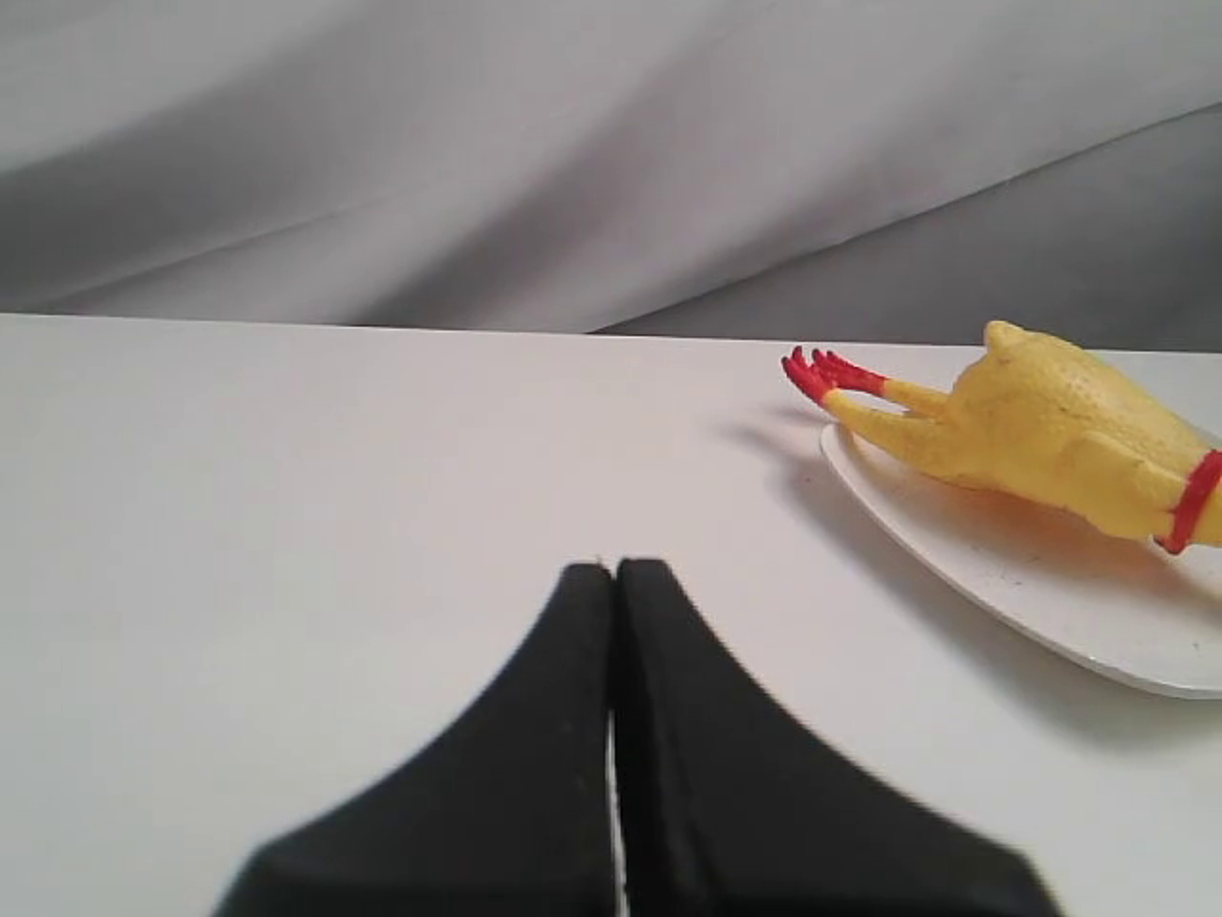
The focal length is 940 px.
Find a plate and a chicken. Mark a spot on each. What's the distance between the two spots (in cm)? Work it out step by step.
Plate: pixel (1127, 610), depth ≈ 41.5 cm
Chicken: pixel (1045, 425), depth ≈ 43.5 cm
Offset in the image plane ≈ 8.5 cm
Depth offset = 43.5 − 41.5 = 2.0 cm
Straight-line distance = √(offset in the image plane² + depth offset²) = √(8.5² + 2.0²) = 8.7 cm
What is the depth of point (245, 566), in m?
0.437
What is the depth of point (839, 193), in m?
0.831
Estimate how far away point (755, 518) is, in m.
0.479
